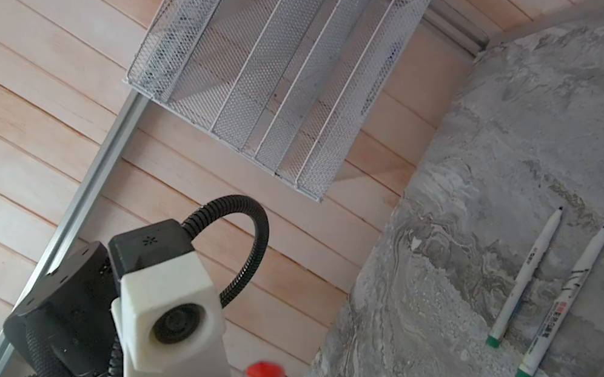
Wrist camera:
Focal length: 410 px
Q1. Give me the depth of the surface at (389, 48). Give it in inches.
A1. 23.2 inches

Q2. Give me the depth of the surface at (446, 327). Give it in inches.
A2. 17.4 inches

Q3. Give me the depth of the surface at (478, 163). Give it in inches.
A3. 21.1 inches

